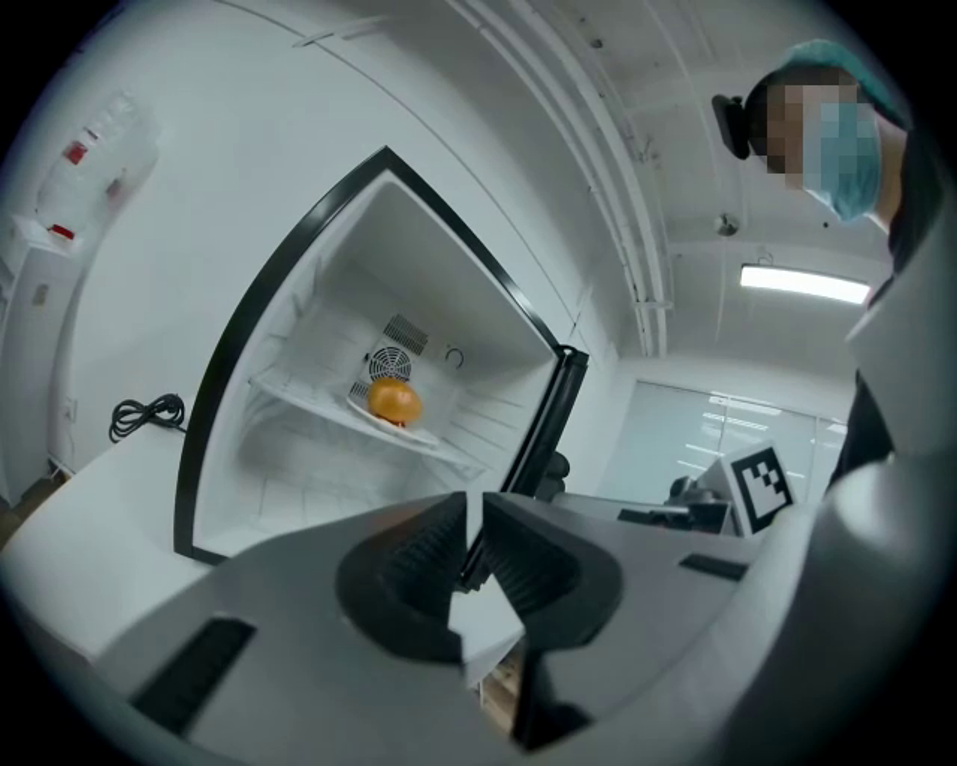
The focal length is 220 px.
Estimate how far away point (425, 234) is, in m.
0.232
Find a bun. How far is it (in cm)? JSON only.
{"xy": [394, 400], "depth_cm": 30.4}
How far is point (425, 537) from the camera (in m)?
0.071
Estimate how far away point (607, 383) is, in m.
2.500
